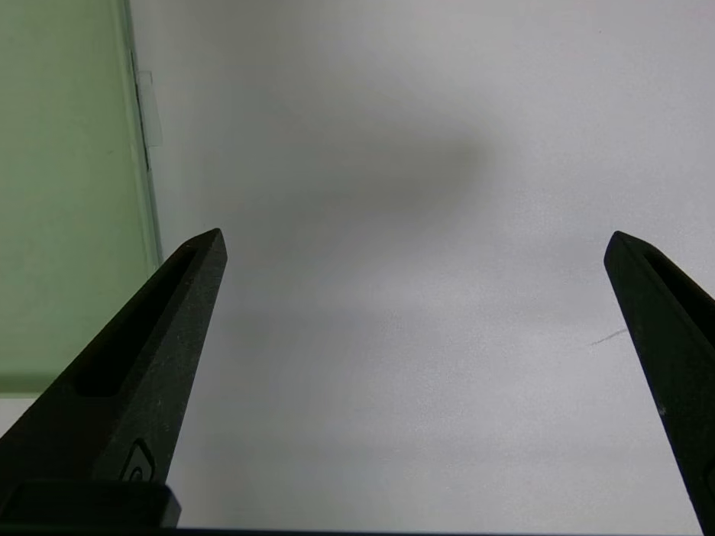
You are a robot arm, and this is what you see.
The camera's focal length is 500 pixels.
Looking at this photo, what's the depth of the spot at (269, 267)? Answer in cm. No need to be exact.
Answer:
22 cm
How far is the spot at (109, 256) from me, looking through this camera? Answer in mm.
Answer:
227 mm
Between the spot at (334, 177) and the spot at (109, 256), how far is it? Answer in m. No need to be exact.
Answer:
0.11 m
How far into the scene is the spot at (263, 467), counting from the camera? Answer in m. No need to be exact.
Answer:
0.24 m
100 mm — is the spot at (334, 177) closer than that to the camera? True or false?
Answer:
false
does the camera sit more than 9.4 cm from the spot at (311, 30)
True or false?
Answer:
true
